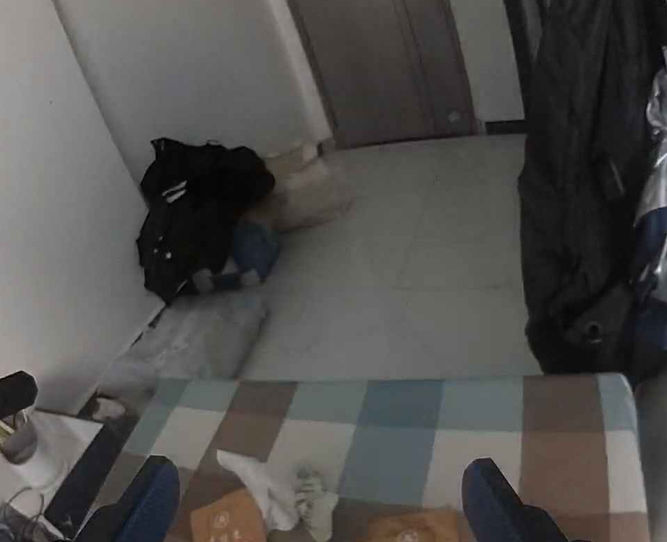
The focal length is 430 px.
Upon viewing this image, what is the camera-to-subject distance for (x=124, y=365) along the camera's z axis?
1016mm

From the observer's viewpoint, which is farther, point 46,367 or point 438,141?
point 438,141

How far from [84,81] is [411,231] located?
3.896ft

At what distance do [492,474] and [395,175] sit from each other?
1.947 metres

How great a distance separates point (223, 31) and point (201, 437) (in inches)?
74.80

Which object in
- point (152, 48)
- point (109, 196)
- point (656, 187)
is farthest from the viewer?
point (152, 48)

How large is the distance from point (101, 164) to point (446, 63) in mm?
1770

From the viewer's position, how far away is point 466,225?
1410mm

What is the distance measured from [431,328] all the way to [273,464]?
0.776 meters

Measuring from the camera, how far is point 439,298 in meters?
1.120

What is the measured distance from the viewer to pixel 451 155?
6.630 ft

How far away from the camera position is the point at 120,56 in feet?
3.959

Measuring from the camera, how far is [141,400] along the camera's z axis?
3.383ft

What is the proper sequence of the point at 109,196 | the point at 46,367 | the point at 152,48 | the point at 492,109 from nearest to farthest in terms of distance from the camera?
the point at 46,367 < the point at 109,196 < the point at 152,48 < the point at 492,109

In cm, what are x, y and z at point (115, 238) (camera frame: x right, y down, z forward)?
(-66.0, -11.9, 119.7)

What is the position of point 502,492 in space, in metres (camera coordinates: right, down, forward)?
(0.040, 0.050, 0.085)

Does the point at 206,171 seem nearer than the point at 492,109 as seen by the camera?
Yes

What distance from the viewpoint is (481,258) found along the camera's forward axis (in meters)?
1.223

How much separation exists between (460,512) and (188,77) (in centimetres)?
172.0

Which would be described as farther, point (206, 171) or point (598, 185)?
point (206, 171)

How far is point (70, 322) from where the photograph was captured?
103.0 centimetres

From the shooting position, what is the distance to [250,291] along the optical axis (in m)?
1.272

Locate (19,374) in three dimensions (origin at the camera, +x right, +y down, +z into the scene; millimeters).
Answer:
(-158, 45, 170)
